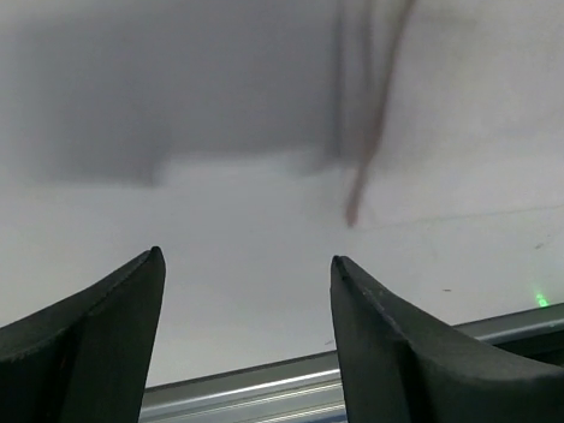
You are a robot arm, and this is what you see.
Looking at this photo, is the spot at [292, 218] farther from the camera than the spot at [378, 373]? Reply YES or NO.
YES.
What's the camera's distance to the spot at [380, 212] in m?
0.192 m.
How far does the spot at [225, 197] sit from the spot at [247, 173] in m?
0.013 m.
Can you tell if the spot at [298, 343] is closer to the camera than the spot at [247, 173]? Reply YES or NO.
NO.
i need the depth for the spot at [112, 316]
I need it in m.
0.101 m.
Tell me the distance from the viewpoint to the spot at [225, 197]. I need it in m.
0.176 m.
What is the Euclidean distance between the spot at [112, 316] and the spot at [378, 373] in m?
0.057 m.
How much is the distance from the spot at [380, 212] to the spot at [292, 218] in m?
0.036 m.
